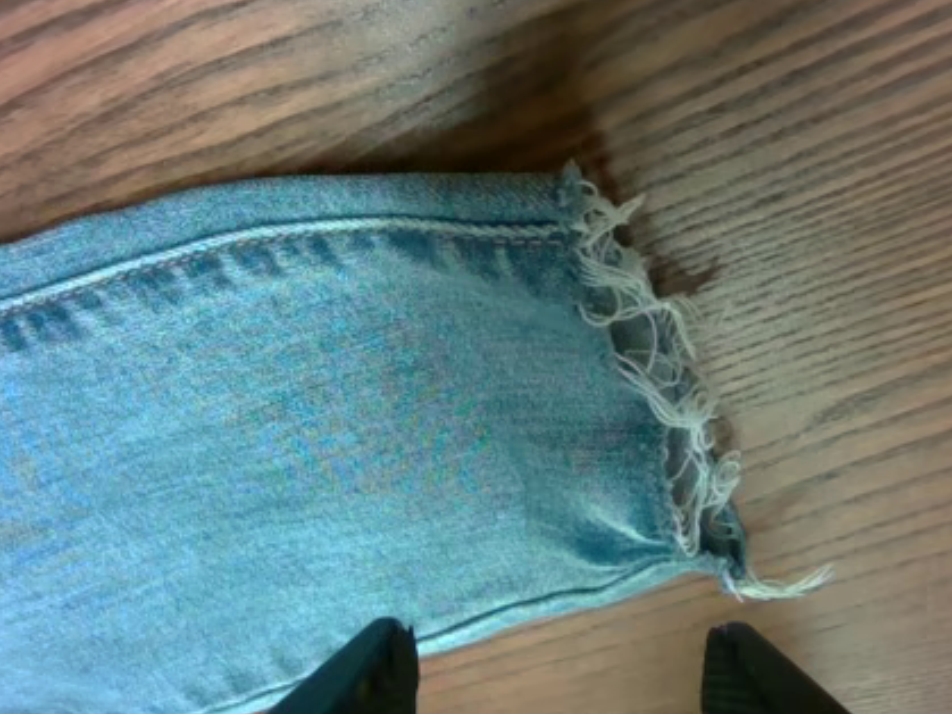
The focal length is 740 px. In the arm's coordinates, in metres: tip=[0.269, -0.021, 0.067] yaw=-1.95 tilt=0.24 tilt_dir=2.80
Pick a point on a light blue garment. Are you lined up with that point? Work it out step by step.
Light blue garment: at (248, 417)
Where the gripper would land: (555, 343)
Error right in the picture ~ -0.068 m
Error up in the picture ~ -0.021 m
Picture right, in the arm's axes = (cos(yaw), sin(yaw)) = (cos(-1.95), sin(-1.95)) = (-0.370, -0.929)
Picture up, in the arm's axes = (-sin(yaw), cos(yaw)) = (0.929, -0.370)
Move = error right * picture right + error up * picture up = -0.068 * (-0.370, -0.929) + (-0.021) * (0.929, -0.370) = (0.006, 0.071) m
Goal = tip + move = (0.269, -0.021) + (0.006, 0.071) = (0.275, 0.050) m
Length of the move = sqrt(0.006**2 + 0.071**2) = 0.071 m
Lined up (within 0.02 m)? 0.071 >= 0.02, so no
